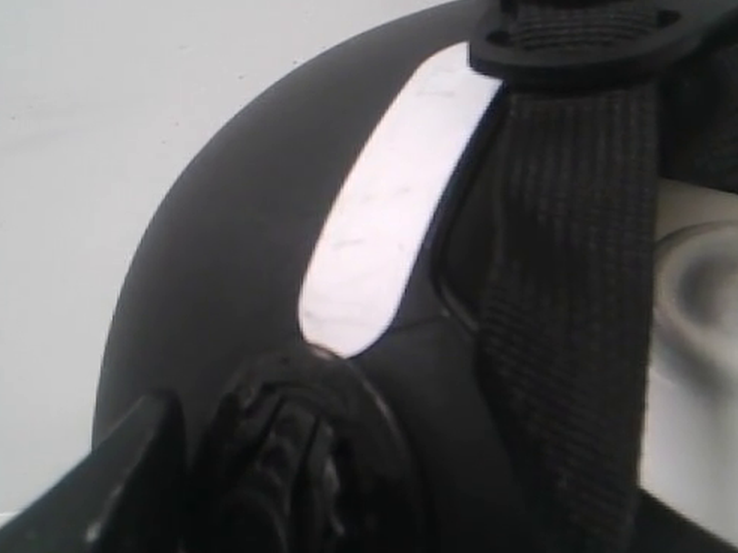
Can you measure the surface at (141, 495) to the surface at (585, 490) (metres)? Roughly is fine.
0.05
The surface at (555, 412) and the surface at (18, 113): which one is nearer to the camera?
surface at (555, 412)
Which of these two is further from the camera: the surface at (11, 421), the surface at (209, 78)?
surface at (11, 421)
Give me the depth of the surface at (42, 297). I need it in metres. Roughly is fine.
0.57
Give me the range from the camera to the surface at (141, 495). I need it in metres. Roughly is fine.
0.09
